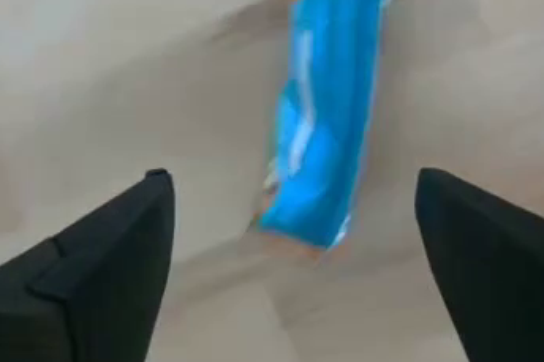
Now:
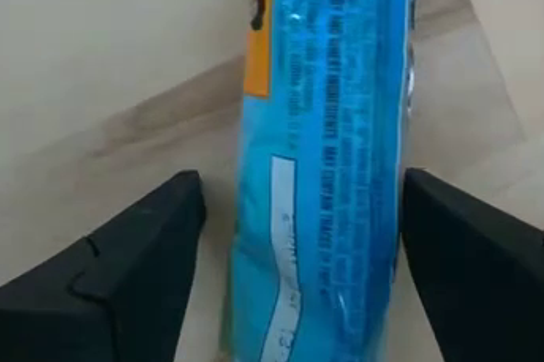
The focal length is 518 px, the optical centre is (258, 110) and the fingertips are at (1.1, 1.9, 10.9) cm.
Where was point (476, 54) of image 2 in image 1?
out of view
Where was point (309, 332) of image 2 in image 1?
[318, 136]
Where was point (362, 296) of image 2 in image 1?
[350, 116]
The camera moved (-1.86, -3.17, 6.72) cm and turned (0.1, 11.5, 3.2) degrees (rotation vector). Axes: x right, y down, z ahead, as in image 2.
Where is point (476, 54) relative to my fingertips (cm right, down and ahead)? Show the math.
Same point in image 1: out of view, so can't triangulate
Depth ≈ 11.0 cm
Right of the camera = (x - centre x) × depth / focal length = (476 - 258) × 11.0 / 518 = 4.6 cm
Down from the camera = (y - centre y) × depth / focal length = (54 - 110) × 11.0 / 518 = -1.2 cm
Offset = (right, down, depth) - fingertips = (4.6, -1.2, 11.0) - (1.1, 1.9, 10.9) = (3.5, -3.1, 0.1) cm
Between the fingers? no
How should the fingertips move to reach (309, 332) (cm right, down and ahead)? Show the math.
Same point in image 1: (318, 136)
Lens distortion: small
Without the rotation = (318, 136) rotated by (-0.1, -11.5, -3.2) degrees = (215, 136)
Shift in y = 136 - 332 = -196 px
Pixels from centre = 136 - 110 = 26 px
Depth = (focal length × move down - pixels from centre × move ahead) / shift = (518 × (-3.17) - 26 × 6.72) / (-196) = (-1642.06 - 174.72) / (-196) = -1816.78 / (-196) = 9.3 cm
Right of the camera = (x - centre x) × depth / focal length = (309 - 258) × 9.3 / 518 = 0.9 cm
Down from the camera = (y - centre y) × depth / focal length = (332 - 110) × 9.3 / 518 = 4.0 cm
Offset = (right, down, depth) - fingertips = (0.9, 4.0, 9.3) - (1.1, 1.9, 10.9) = (-0.2, 2.1, -1.6) cm
Between the fingers? maybe
